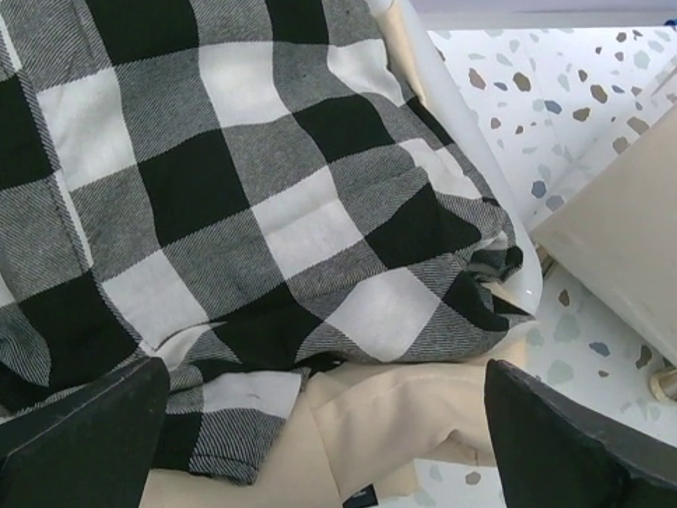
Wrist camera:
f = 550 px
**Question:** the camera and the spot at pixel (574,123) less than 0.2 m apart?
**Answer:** nope

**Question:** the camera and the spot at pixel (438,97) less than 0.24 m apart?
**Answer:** nope

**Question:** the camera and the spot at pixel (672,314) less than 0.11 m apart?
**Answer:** nope

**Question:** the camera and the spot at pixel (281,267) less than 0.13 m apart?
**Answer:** nope

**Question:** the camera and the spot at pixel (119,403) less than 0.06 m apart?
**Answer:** nope

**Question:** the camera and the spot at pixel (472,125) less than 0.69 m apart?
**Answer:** yep

